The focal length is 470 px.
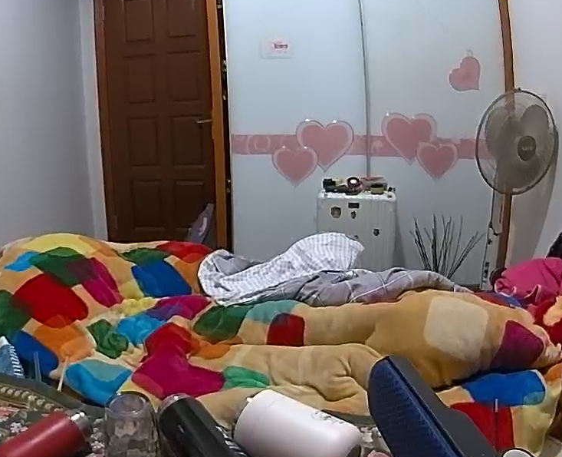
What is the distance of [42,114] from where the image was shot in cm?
243.7

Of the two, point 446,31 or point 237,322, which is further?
point 446,31

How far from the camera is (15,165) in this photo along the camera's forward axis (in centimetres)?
216.9

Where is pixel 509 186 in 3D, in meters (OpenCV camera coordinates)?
(1.004, -0.174, 1.883)

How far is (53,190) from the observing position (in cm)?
259.7

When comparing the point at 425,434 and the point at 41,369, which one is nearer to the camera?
the point at 425,434

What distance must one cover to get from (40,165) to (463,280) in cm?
243.2

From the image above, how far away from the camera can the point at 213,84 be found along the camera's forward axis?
2.31 meters

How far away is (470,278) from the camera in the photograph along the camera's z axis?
94.35 inches

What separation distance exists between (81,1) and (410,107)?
2.29m

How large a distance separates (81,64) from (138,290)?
7.702 feet

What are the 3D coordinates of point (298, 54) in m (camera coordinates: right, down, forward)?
(0.118, -0.867, 2.299)

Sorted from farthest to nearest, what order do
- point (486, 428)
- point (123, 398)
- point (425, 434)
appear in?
point (486, 428) > point (123, 398) > point (425, 434)

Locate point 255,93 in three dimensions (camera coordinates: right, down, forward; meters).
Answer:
(-0.112, -0.684, 2.355)

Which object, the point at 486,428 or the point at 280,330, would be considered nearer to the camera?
the point at 486,428

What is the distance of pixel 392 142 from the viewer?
2.36 meters

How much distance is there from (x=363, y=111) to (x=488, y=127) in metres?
0.73

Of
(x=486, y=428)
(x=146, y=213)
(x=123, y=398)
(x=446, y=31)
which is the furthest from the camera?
(x=146, y=213)

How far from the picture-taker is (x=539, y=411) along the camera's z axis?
72.7 cm

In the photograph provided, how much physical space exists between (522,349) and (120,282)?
0.98 meters

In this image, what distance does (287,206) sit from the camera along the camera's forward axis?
2469 mm

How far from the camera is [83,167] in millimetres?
2995

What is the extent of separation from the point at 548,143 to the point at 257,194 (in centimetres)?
147.9
